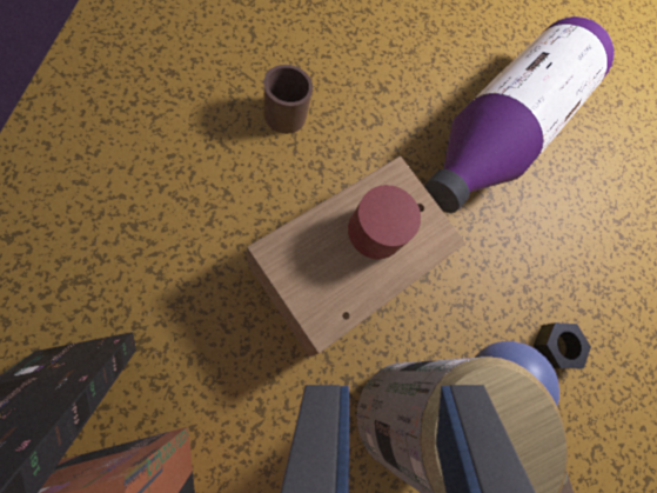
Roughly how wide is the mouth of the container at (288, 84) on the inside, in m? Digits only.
0.029
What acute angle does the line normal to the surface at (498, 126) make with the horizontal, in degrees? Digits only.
61
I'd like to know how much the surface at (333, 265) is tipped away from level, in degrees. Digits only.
0
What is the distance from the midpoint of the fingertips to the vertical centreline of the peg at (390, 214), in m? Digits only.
0.102
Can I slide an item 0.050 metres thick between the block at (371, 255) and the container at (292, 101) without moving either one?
yes
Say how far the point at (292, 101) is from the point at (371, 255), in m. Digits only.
0.151
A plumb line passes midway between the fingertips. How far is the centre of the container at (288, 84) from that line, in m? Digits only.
0.205
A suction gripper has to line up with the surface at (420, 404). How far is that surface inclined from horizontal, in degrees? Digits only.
90
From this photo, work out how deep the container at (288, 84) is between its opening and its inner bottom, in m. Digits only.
0.033
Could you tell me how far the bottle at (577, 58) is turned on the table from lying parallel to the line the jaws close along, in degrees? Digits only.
48
